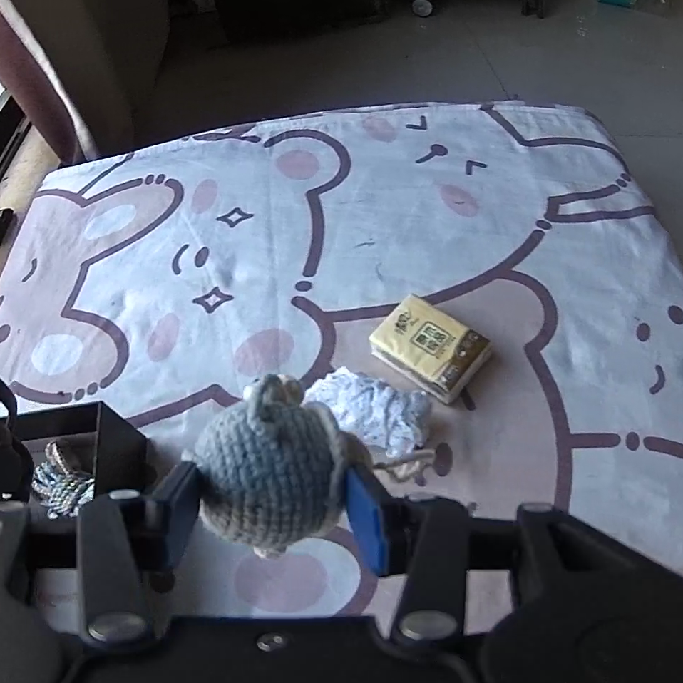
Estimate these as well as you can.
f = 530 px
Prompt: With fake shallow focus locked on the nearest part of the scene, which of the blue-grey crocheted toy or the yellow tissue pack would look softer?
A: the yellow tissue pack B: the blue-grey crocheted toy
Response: A

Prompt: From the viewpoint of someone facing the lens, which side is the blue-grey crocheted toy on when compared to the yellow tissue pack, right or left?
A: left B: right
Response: B

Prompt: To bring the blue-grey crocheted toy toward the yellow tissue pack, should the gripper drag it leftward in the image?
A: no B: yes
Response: A

